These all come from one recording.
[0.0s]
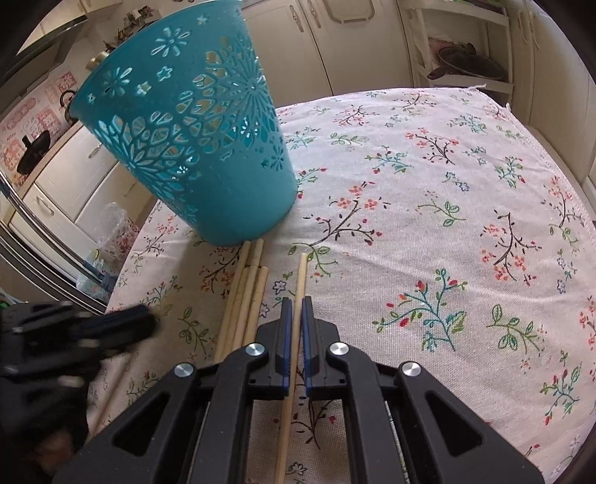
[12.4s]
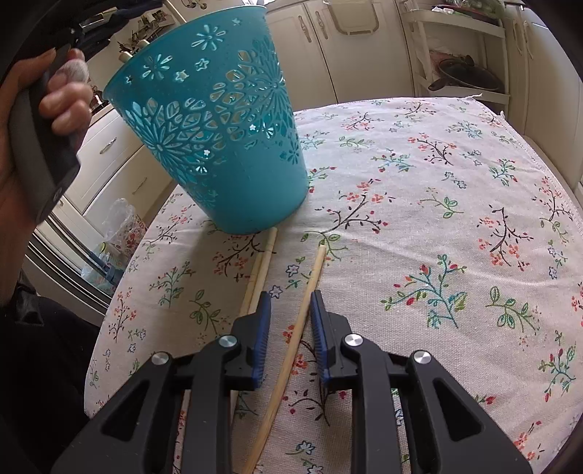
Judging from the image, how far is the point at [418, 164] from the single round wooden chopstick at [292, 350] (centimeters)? about 18.3 centimetres
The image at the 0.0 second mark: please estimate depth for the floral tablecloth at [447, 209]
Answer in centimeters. about 13.1 centimetres
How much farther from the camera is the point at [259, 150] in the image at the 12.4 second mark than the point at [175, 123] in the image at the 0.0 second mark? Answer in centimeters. 4.6 centimetres
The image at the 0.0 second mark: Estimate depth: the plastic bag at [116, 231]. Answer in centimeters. about 73.3 centimetres
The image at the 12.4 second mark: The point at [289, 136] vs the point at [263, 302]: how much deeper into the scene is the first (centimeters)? about 3.1 centimetres
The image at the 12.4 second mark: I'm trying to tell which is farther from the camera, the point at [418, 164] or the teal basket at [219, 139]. the point at [418, 164]
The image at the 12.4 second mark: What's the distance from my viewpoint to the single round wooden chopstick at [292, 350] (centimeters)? about 11.4 centimetres
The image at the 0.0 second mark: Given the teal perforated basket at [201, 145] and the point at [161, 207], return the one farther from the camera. the point at [161, 207]
